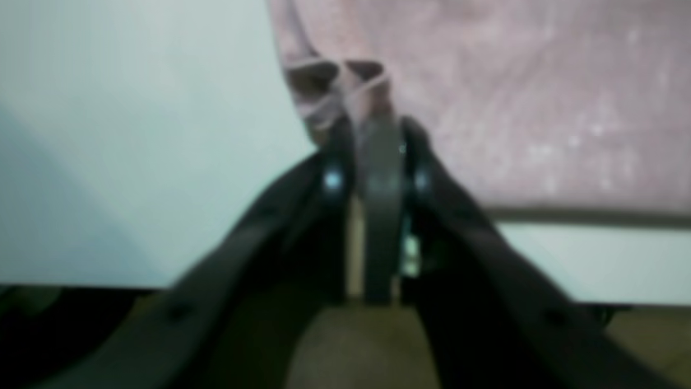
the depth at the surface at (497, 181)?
About 13.0 centimeters from the camera.
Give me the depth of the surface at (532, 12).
Around 12.2 centimeters.
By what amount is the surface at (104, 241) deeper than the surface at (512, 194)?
Roughly 3.1 centimeters.
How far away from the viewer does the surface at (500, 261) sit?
Its depth is about 7.3 centimeters.
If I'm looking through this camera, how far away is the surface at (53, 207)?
About 16.0 centimeters from the camera.
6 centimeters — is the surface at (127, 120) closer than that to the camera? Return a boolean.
False
